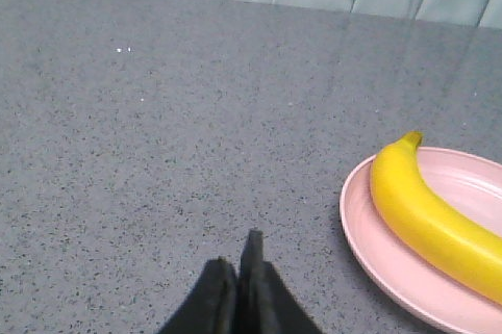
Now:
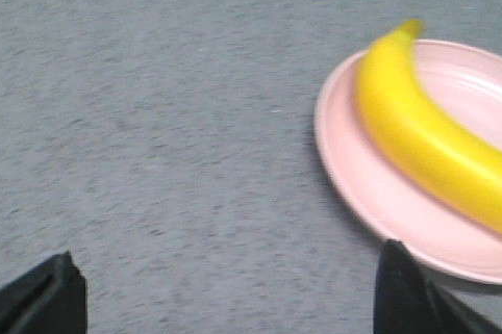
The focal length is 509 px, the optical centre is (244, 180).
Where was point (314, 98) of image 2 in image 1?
[335, 192]
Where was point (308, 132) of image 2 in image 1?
[332, 219]
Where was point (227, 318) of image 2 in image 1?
out of view
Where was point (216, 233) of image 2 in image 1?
hidden
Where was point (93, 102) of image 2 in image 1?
[156, 192]
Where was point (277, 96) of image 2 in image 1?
[306, 190]
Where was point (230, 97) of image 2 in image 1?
[267, 190]
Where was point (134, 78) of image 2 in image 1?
[189, 174]
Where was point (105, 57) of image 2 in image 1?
[166, 158]
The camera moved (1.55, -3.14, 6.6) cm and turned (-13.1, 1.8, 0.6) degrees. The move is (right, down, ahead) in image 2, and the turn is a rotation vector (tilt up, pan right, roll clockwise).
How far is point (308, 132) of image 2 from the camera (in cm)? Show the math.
Match in image 1: (332, 219)
Lens distortion: small
Without the rotation = (332, 219) rotated by (13.1, -1.8, -0.6) degrees = (316, 101)
Shift in y = 101 - 132 = -31 px
Pixels from centre = 101 - 180 = -79 px
Depth = (focal length * move down - pixels from centre * move ahead) / shift = (509 * (-3.14) - (-79) * 6.6) / (-31) = (-1598.26 - (-521.4)) / (-31) = -1076.86 / (-31) = 34.7 cm
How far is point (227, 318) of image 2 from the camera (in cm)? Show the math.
Match in image 1: out of view, so can't triangulate
Depth ~ 26.6 cm
